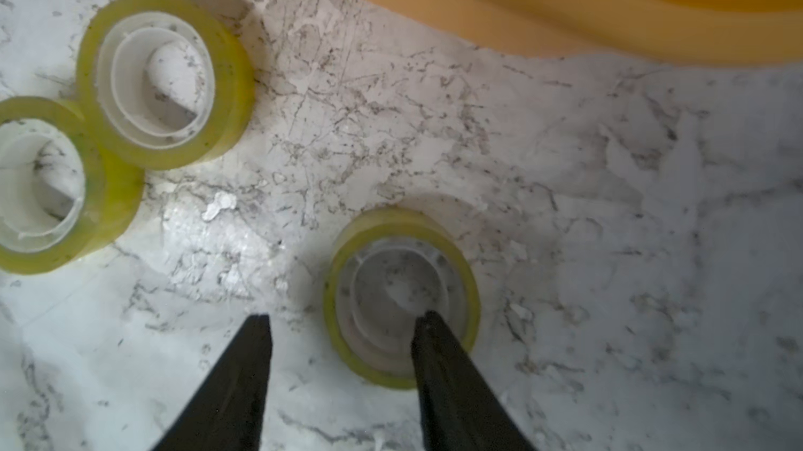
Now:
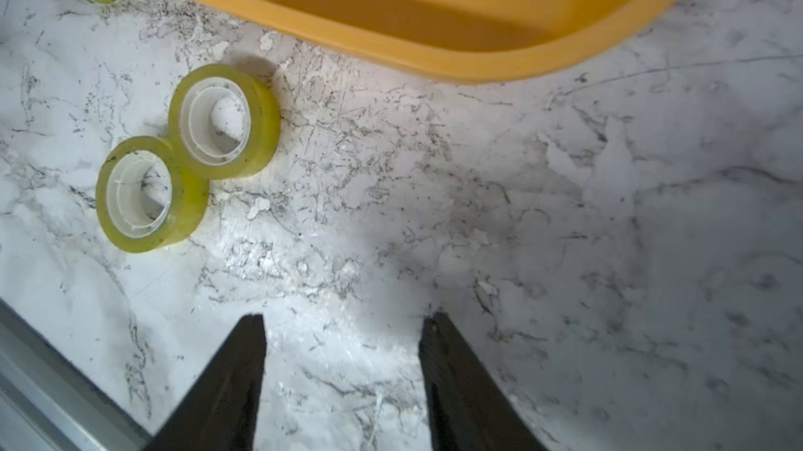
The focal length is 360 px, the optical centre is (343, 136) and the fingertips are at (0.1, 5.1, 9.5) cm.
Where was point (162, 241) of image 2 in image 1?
[70, 258]
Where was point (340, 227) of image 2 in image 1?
[336, 234]
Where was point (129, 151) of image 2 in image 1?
[9, 120]
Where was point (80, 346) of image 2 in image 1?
out of view
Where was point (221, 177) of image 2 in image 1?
[165, 166]
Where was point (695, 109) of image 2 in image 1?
[778, 107]
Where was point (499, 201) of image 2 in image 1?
[543, 207]
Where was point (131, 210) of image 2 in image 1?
[17, 207]
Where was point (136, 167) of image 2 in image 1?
[23, 143]
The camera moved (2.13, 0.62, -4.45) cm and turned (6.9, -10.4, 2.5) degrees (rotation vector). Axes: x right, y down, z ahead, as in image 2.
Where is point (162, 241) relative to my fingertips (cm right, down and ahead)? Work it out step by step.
In image 1: (70, 258)
Lens distortion: small
With the camera's turn undone = (70, 258) rotated by (-6.9, 10.4, -2.5) degrees = (157, 302)
Disparity in y = 302 - 241 = 61 px
Pixels from centre = 302 - 136 = 166 px
Depth = (focal length · move down - pixels from centre · move ahead) / disparity = (360 · 0.62 - 166 · (-4.45)) / 61 = (223.2 - (-738.7)) / 61 = 961.9 / 61 = 15.8 cm
Right of the camera ≈ -8.0 cm
Down from the camera ≈ 4.3 cm
Offset = (right, down, depth) - fingertips = (-8.0, 4.3, 15.8) - (0.1, 5.1, 9.5) = (-8.1, -0.8, 6.3) cm
Between the fingers? no
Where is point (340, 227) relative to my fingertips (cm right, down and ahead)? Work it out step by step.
In image 1: (336, 234)
Lens distortion: small
With the camera's turn undone = (336, 234) rotated by (-6.9, 10.4, -2.5) degrees = (409, 283)
Disparity in x = 409 - 340 = 69 px
Pixels from centre = 409 - 343 = 66 px
Depth = (focal length · move right - pixels from centre · move ahead) / disparity = (360 · 2.13 - 66 · (-4.45)) / 69 = (766.8 - (-293.7)) / 69 = 1060.5 / 69 = 15.4 cm
Right of the camera ≈ -0.2 cm
Down from the camera ≈ 3.6 cm
Offset = (right, down, depth) - fingertips = (-0.2, 3.6, 15.4) - (0.1, 5.1, 9.5) = (-0.3, -1.5, 5.9) cm
Between the fingers? no
